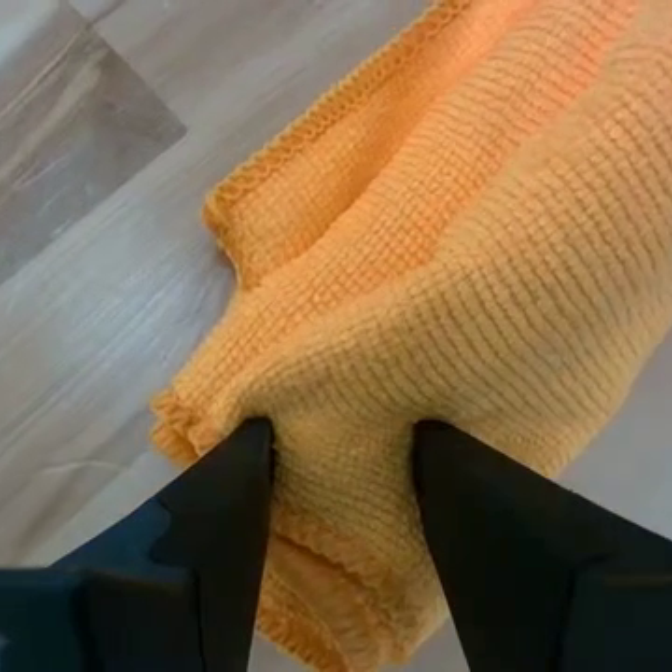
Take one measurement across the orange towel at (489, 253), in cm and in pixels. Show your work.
Actual size ~ 7.4 cm
Edge pixels: (314, 108), (635, 373)
Size in pixels = sqrt((635 - 314)**2 + (373 - 108)**2) = 416 px
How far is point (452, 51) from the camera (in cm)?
11.3
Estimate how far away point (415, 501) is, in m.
0.101
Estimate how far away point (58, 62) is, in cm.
11.5
